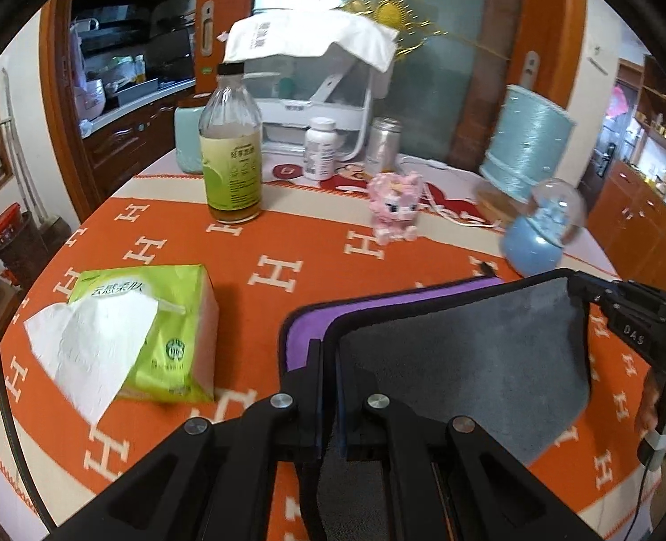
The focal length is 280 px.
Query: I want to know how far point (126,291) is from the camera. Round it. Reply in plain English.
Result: 15 cm, roughly.
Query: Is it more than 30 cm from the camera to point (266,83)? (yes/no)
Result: Yes
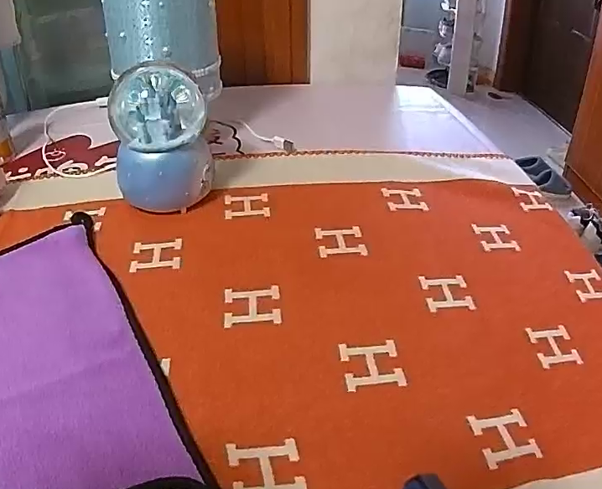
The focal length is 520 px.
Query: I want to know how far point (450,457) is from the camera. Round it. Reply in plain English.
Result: 32 cm, roughly.
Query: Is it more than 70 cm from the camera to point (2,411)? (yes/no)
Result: No
